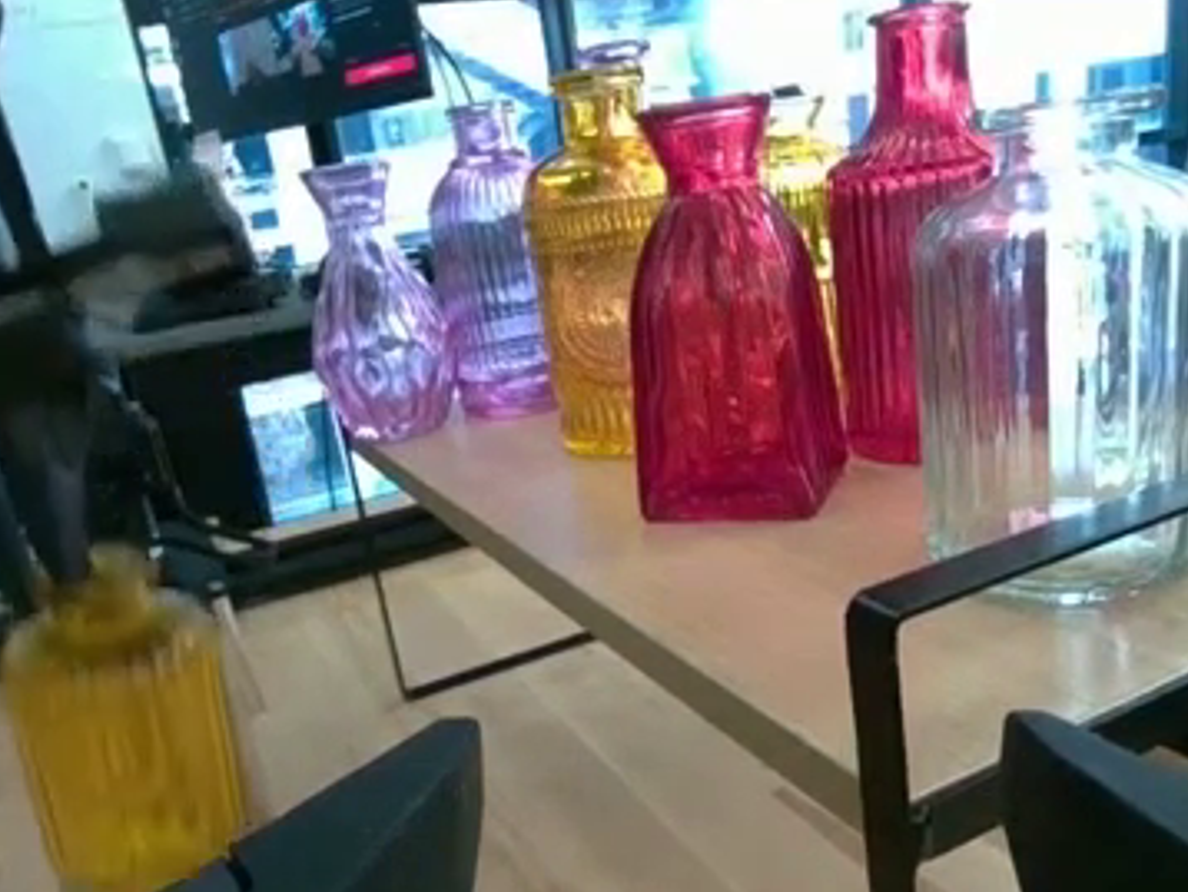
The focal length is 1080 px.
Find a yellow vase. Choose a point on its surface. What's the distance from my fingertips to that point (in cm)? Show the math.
Where the fingertips would meet: pixel (749, 761), depth ~ 10.9 cm
Yellow vase: pixel (131, 741), depth ~ 30.8 cm
Ahead = object depth - fingertip depth = 30.8 - 10.9 = 19.9 cm
Right of the fingertips ~ -15.8 cm
Down from the fingertips ~ 2.8 cm
Straight-line distance = sqrt(ahead**2 + right**2 + down**2) = sqrt(19.9**2 + (-15.8)**2 + 2.8**2) = 25.6 cm
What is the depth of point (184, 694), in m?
0.31
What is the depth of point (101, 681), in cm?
30.1
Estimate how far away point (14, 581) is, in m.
0.30
